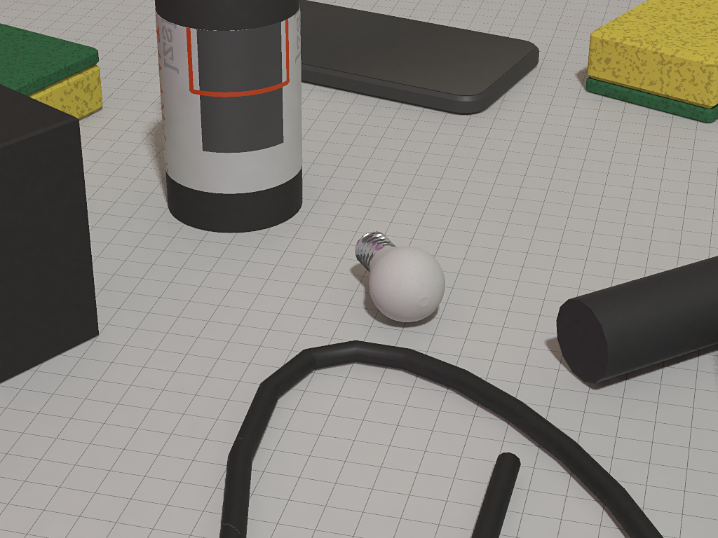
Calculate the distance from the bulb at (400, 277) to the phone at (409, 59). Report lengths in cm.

It's about 20.6 centimetres.

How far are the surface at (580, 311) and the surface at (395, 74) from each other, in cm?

roughly 21.8 centimetres

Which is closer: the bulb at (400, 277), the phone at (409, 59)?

The closer one is the bulb.

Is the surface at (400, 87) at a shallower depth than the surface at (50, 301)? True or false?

False

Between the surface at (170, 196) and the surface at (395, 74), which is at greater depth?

It's the surface at (395, 74).

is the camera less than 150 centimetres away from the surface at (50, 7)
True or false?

True

